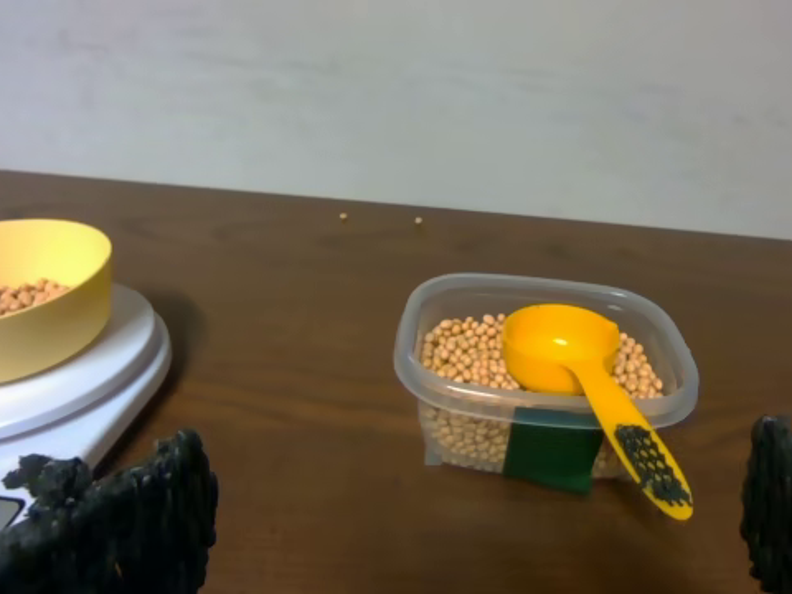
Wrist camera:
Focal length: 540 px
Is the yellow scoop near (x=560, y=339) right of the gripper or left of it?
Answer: The yellow scoop near (x=560, y=339)? right.
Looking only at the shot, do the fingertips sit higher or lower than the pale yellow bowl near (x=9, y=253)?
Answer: In the shot, the fingertips appear lower than the pale yellow bowl near (x=9, y=253).
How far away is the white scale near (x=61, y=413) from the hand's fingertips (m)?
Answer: 0.276 meters away.
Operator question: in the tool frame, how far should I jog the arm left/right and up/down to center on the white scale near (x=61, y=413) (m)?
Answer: The sideways and vertical offset from the gripper's axis to the white scale near (x=61, y=413) is 0.210 meters to the left and 0.098 meters down.
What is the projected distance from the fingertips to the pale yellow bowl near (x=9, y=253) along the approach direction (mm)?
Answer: 232 millimeters along the approach axis.
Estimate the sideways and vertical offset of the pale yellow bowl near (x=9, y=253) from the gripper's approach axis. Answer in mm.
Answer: Shift 283 millimeters to the left and 41 millimeters down.
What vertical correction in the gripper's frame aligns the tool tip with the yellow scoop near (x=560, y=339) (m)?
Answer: For the arm to point straight at the yellow scoop near (x=560, y=339), its up/down shift in the gripper's frame is 0.082 meters down.
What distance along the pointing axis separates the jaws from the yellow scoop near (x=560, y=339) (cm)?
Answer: 20.1 centimeters or so.
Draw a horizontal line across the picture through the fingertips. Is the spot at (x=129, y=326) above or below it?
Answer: The spot at (x=129, y=326) appears above the fingertips in the picture.
